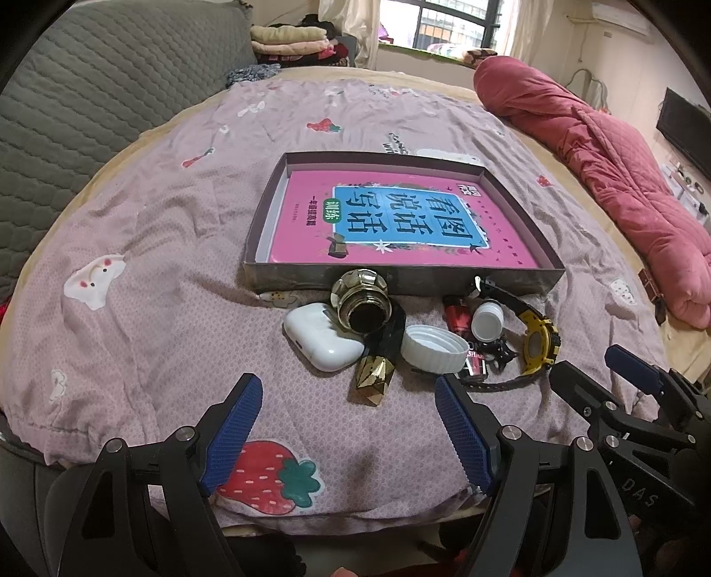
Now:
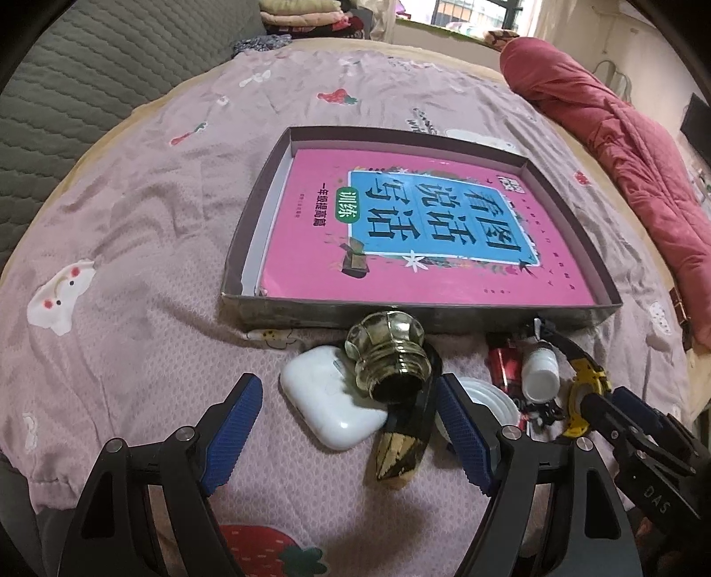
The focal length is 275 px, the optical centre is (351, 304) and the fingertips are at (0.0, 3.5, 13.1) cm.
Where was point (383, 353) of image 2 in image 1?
[355, 291]
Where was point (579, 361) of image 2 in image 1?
[525, 314]
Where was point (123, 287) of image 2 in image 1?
[156, 270]
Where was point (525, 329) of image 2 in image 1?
[471, 288]
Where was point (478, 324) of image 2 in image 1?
[434, 289]
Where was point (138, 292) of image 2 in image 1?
[170, 272]
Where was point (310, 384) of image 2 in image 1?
[305, 323]
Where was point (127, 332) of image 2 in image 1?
[159, 304]
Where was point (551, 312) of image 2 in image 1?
[495, 276]
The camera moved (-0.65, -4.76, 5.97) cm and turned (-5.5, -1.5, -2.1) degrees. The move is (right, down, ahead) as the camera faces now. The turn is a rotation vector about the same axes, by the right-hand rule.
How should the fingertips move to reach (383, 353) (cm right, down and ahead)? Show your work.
In image 1: (355, 291)
Lens distortion: small
Without the rotation = (355, 291) rotated by (5.5, 1.5, 2.1) degrees = (363, 265)
Shift in y = 265 - 353 = -88 px
Pixels from centre = 265 - 304 = -39 px
Depth = (focal length * move down - pixels from centre * move ahead) / shift = (275 * (-4.76) - (-39) * 5.97) / (-88) = (-1309 - (-232.83)) / (-88) = -1076.17 / (-88) = 12.2 cm
Right of the camera = (x - centre x) * depth / focal length = (383 - 351) * 12.2 / 275 = 1.4 cm
Down from the camera = (y - centre y) * depth / focal length = (353 - 304) * 12.2 / 275 = 2.2 cm
From the fingertips = (right, down, depth) - fingertips = (1.4, 2.2, 12.2) - (0.0, 3.5, 13.1) = (1.4, -1.3, -0.9) cm
Between the fingers? maybe
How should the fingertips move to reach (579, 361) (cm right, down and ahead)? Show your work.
In image 1: (525, 314)
Lens distortion: too large to triangulate
Estimated depth ≈ 14.6 cm
Right of the camera ≈ 16.7 cm
Down from the camera ≈ 4.2 cm
From the fingertips = (right, down, depth) - fingertips = (16.7, 4.2, 14.6) - (0.0, 3.5, 13.1) = (16.7, 0.7, 1.5) cm
Between the fingers? no
